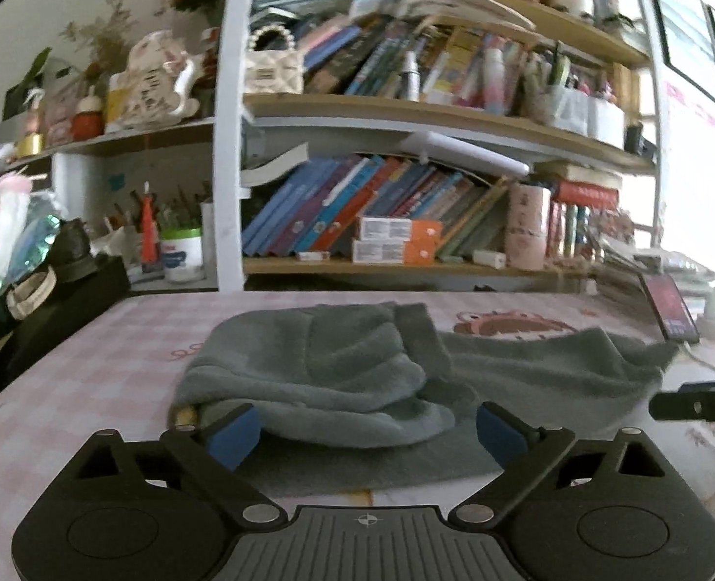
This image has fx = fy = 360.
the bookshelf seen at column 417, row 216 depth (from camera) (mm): 663
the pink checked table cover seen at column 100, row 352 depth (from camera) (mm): 334
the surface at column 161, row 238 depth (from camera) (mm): 601
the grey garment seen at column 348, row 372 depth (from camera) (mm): 235
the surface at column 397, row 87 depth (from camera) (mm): 599
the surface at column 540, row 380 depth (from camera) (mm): 274
